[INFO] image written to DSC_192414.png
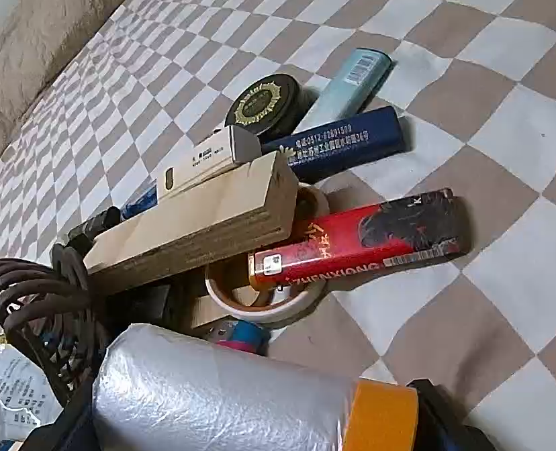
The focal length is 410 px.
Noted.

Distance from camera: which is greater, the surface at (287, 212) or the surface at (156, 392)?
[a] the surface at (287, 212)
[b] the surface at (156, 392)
[a] the surface at (287, 212)
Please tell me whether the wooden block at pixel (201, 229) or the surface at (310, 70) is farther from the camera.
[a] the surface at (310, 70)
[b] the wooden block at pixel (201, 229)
[a] the surface at (310, 70)
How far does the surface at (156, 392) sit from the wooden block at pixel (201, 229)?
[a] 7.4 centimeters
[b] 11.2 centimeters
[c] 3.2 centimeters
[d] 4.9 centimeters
[a] 7.4 centimeters
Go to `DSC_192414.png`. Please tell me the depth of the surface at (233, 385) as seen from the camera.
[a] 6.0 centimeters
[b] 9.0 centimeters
[b] 9.0 centimeters
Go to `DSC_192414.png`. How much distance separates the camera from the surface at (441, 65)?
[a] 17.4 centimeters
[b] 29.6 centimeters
[a] 17.4 centimeters
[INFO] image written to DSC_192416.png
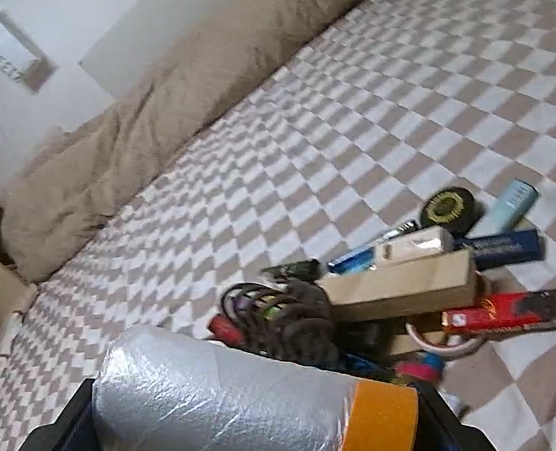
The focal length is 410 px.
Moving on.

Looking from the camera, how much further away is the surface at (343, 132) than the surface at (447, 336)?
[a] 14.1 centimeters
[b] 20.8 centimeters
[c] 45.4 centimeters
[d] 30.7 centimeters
[d] 30.7 centimeters
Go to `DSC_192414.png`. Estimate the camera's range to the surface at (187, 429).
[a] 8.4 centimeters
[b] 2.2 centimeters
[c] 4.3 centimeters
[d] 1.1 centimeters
[a] 8.4 centimeters
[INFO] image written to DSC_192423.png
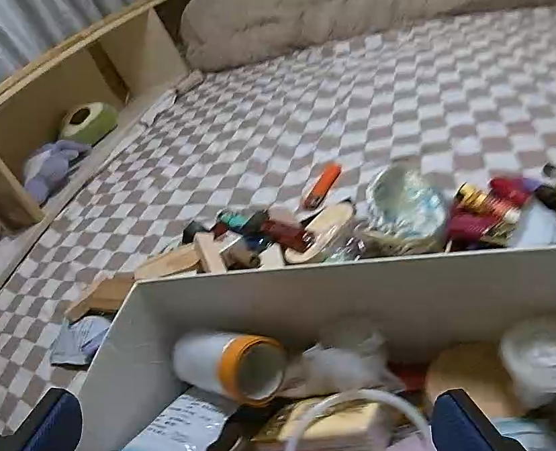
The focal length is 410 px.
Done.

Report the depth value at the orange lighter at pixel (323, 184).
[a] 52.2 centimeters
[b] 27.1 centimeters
[a] 52.2 centimeters
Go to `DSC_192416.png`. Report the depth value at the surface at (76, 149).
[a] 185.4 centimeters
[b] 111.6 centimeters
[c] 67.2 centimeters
[b] 111.6 centimeters
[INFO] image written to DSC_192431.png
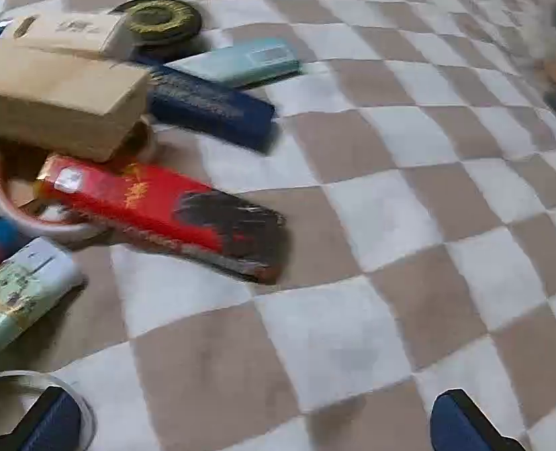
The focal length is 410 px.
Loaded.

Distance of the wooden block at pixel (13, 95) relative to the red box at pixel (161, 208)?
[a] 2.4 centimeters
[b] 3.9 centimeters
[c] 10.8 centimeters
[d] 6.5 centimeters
[d] 6.5 centimeters
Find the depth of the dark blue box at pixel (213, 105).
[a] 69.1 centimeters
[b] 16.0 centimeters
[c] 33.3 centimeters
[b] 16.0 centimeters
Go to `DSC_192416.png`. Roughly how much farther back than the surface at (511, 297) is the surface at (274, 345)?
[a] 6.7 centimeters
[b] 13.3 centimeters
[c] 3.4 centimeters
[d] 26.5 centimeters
[c] 3.4 centimeters
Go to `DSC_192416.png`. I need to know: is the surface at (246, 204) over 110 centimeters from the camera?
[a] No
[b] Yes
[a] No
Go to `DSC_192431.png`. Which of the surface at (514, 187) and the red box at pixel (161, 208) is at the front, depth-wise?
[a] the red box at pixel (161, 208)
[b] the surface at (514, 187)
[a] the red box at pixel (161, 208)
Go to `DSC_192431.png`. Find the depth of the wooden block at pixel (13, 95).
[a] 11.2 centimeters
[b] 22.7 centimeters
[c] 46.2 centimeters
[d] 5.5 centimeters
[a] 11.2 centimeters
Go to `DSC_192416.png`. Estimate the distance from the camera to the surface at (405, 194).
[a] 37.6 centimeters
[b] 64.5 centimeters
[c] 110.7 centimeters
[a] 37.6 centimeters
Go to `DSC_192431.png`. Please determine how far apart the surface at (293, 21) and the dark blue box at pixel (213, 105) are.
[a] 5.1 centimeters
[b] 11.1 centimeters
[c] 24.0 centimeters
[b] 11.1 centimeters
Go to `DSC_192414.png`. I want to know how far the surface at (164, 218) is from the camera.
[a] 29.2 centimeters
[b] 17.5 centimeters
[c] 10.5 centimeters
[b] 17.5 centimeters
